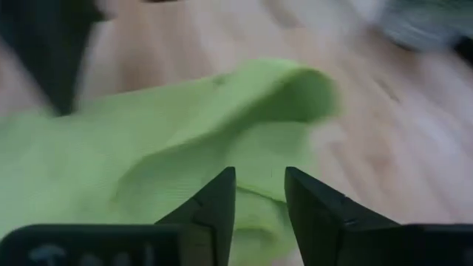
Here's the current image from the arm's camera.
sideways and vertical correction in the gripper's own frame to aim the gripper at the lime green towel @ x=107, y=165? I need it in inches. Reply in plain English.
To center the lime green towel @ x=107, y=165 on the tool axis, the gripper moves 4 inches to the left and 1 inch down.
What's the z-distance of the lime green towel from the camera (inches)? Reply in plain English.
From the viewpoint of this photo, the lime green towel is 7 inches away.
